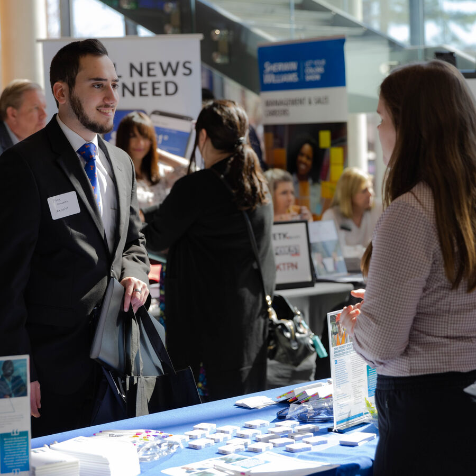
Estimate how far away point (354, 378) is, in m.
3.379
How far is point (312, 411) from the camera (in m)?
3.459
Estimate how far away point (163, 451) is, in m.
3.201
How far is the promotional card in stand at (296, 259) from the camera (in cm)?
598.2
